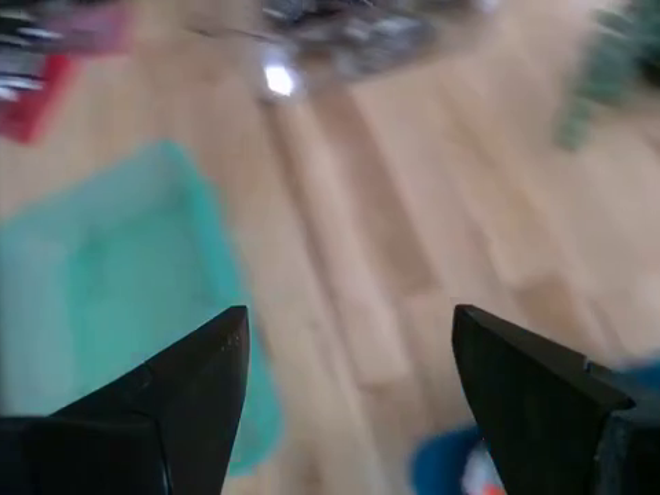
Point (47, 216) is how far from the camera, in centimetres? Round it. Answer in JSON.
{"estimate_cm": 38}
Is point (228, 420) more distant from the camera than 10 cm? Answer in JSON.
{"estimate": false}
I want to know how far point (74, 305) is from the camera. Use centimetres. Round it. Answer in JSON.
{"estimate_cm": 41}
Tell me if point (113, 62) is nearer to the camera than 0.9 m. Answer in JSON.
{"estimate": true}
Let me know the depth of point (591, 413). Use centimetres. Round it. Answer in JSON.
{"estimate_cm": 6}
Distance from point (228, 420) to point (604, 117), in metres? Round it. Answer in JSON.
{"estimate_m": 0.37}
